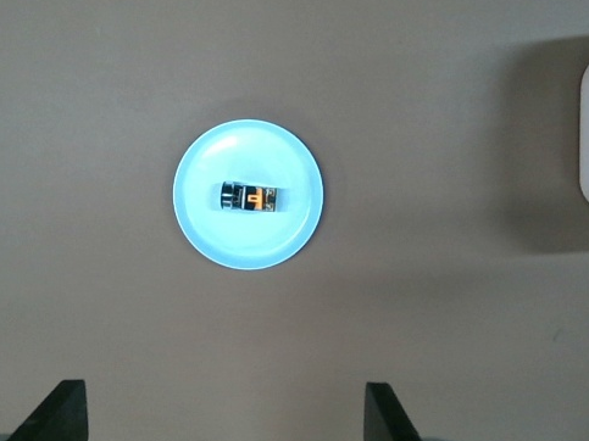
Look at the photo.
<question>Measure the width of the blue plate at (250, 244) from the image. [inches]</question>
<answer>7.4 inches</answer>
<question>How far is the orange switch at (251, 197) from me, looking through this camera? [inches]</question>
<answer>22.2 inches</answer>
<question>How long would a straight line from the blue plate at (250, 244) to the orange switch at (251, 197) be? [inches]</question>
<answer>2.8 inches</answer>
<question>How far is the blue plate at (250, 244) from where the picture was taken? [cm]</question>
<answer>60.9 centimeters</answer>
